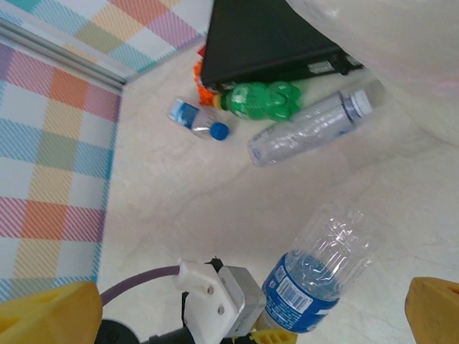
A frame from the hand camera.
the green bottle at <252, 100> is the destination; in depth from the camera, the blue label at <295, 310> goes farther
To be horizontally centred in the photo, the blue-labelled bottle at <330, 254> would need to move left.
Sliding the blue label over to the green bottle at <252, 100> would move it in the image in this vertical direction: up.
the depth move for the green bottle at <252, 100> to reach the blue-labelled bottle at <330, 254>, relative to the camera, is closer
If the robot picked up the green bottle at <252, 100>, it would carry it to the blue-labelled bottle at <330, 254> by moving it to the right in the frame.
In the image, the sideways direction away from the blue label for the gripper is left.
the on-screen vertical direction for getting the green bottle at <252, 100> to the blue-labelled bottle at <330, 254> is down
